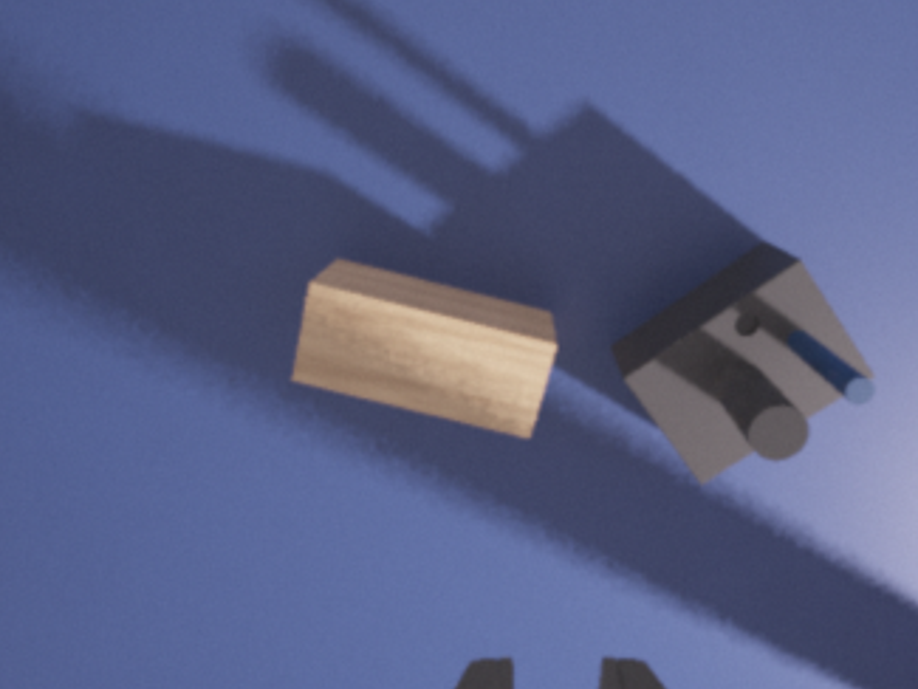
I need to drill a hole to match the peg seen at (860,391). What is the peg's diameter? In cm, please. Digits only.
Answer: 0.9
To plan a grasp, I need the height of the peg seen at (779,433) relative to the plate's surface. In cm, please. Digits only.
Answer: 5.1
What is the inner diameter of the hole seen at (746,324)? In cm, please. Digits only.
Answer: 1.0
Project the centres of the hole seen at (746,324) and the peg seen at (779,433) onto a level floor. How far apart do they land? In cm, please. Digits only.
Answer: 2.6
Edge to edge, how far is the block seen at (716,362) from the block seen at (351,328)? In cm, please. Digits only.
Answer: 3.0
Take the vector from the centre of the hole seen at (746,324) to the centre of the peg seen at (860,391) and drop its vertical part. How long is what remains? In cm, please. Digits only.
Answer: 2.2
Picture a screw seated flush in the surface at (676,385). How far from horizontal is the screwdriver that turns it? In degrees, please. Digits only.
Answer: 90
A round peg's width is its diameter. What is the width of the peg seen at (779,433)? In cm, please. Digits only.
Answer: 2.1
